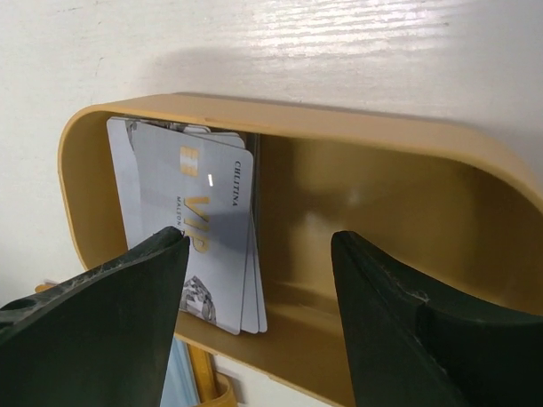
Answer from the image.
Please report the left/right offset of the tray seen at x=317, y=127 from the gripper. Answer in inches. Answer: 0.7 inches to the right.
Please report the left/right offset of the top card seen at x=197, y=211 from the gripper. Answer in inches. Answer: 1.0 inches to the left.
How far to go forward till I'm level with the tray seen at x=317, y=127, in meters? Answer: Approx. 0.008 meters.
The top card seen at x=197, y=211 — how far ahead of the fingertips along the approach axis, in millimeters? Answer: Approx. 10 millimeters.
